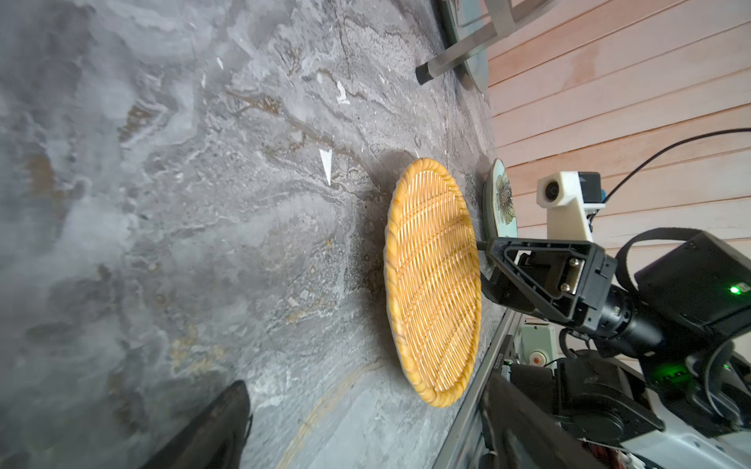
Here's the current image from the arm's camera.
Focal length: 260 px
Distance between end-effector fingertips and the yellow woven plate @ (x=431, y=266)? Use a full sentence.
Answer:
The distance from the fingertips to the yellow woven plate is 14.6 centimeters.
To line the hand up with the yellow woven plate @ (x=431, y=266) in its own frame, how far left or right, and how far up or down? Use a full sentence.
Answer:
It's 5.7 centimeters to the right and 3.1 centimeters down in the gripper's frame.
